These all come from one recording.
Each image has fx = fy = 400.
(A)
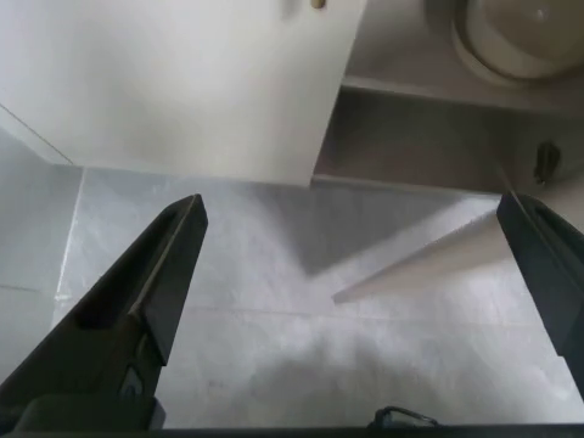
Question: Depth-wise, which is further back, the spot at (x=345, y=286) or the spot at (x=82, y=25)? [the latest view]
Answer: The spot at (x=345, y=286)

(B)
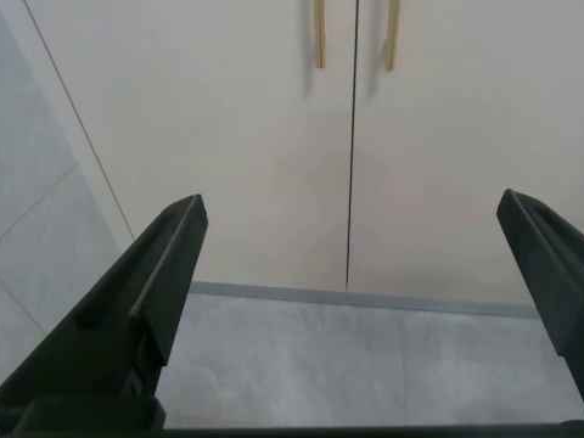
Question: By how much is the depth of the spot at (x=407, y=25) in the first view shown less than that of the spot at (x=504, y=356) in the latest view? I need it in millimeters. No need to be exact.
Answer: 279 mm

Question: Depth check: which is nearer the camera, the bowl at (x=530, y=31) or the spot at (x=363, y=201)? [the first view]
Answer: The bowl at (x=530, y=31)

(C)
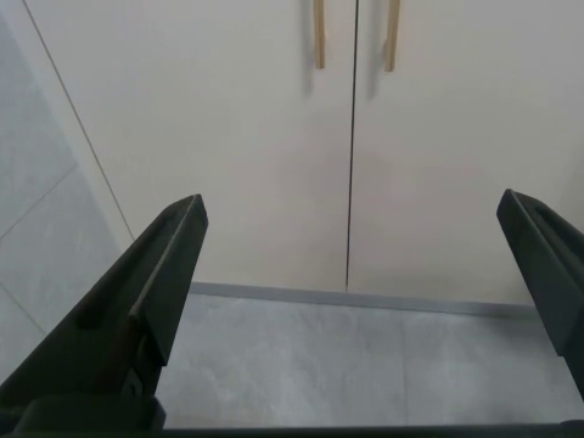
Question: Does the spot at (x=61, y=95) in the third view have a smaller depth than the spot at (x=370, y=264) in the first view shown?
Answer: Yes

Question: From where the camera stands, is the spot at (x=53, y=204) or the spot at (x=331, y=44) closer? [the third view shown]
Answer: The spot at (x=331, y=44)

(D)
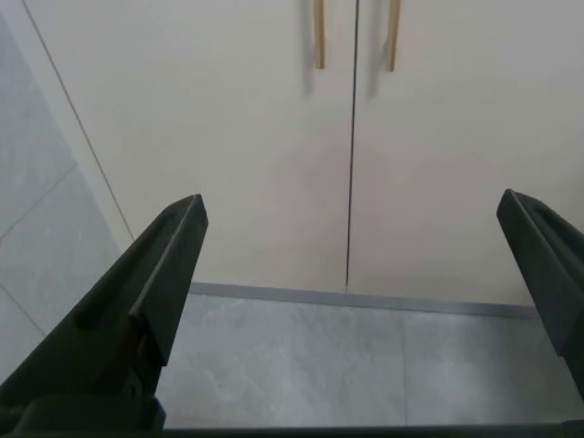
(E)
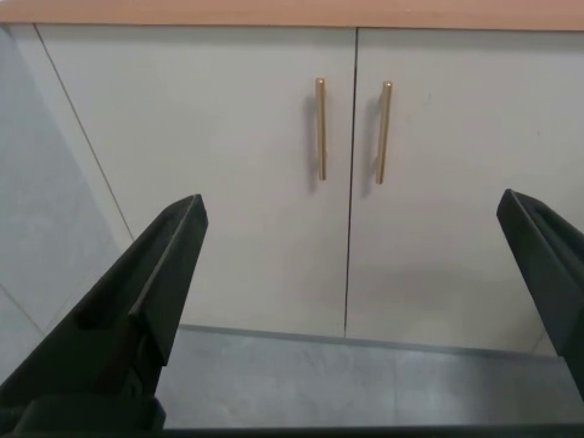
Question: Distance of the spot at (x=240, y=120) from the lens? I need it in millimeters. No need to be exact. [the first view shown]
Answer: 508 mm

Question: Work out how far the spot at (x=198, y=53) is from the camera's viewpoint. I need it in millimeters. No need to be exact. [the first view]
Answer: 387 mm

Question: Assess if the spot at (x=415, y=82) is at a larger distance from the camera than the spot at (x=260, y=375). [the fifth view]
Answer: No

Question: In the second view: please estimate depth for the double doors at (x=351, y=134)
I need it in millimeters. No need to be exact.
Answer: 548 mm

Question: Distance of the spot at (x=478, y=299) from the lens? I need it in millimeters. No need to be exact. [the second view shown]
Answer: 721 mm

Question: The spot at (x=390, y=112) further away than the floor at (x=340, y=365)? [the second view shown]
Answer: No

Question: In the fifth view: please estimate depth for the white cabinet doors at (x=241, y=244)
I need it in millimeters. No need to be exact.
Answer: 724 mm

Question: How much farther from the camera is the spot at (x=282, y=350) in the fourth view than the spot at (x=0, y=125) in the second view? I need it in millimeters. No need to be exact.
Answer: 274 mm

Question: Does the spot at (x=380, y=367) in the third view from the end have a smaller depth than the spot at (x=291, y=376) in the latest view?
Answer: Yes

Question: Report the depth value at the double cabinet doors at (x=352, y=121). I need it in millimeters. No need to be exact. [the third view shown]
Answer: 537 mm

